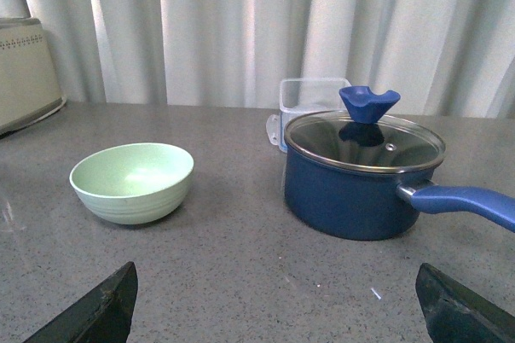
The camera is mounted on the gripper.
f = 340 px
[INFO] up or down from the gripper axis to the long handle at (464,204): Down
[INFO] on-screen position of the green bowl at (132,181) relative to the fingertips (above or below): Above
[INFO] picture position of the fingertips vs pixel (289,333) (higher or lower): Higher
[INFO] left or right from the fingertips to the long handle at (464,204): Right
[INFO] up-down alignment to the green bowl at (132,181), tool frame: Down by 13 centimeters
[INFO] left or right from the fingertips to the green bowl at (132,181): Left
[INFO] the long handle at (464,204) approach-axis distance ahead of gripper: 15 centimeters
